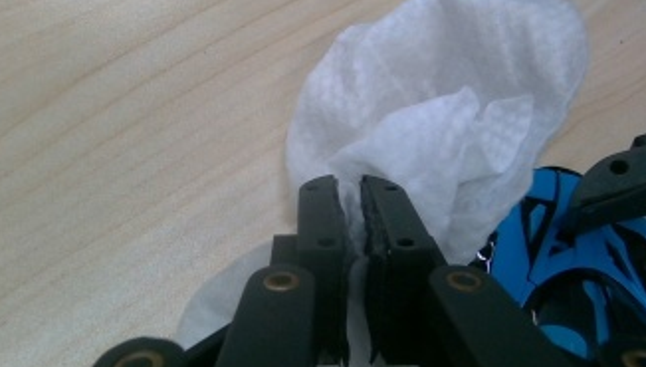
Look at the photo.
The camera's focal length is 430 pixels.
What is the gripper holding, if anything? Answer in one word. wipe
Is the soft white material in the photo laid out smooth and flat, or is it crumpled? crumpled
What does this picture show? A black gripper pinches a crumpled white tissue or wipe above a pale wood-grain surface, with a blue and black object at the right.
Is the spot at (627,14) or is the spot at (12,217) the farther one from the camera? the spot at (627,14)
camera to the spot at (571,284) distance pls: 97 millimetres
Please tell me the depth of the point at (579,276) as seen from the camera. 99 millimetres
